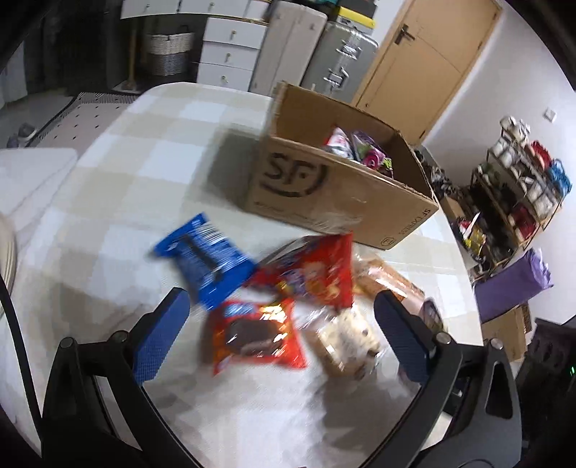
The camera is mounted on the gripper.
What's the camera depth reading for the spot at pixel column 341, row 299? Give it in mm. Reply in plain English.
The depth of the spot at pixel column 341, row 299 is 200 mm.
Kindly provide the distance between the spot at pixel column 338, row 232 and the spot at pixel column 252, row 206. Give it in mm. Reply in plain English.
Measured in 3D, the distance from the spot at pixel column 338, row 232 to the spot at pixel column 252, row 206 is 116 mm.
What's the depth of the spot at pixel column 401, row 173 in this frame? Give it in mm. Reply in plain English.
In this image, the depth of the spot at pixel column 401, row 173 is roughly 305 mm.
Which is further off, the spot at pixel column 338, row 232 or the spot at pixel column 217, row 295? Reply in plain English.
When the spot at pixel column 338, row 232 and the spot at pixel column 217, row 295 are compared by camera distance, the farther is the spot at pixel column 338, row 232.
Of the two, the spot at pixel column 252, row 206 and the spot at pixel column 280, row 41, which one is farther back? Reply in plain English.
When the spot at pixel column 252, row 206 and the spot at pixel column 280, row 41 are compared by camera distance, the farther is the spot at pixel column 280, row 41.
Along the viewing direction, how far away is the spot at pixel column 130, row 152? Give it in mm. Reply in plain English.
The spot at pixel column 130, row 152 appears at a camera distance of 261 mm.
How far from the spot at pixel column 341, row 299 is the spot at pixel column 217, row 295? Give it in mm. Reply in plain English.
The spot at pixel column 217, row 295 and the spot at pixel column 341, row 299 are 115 mm apart.
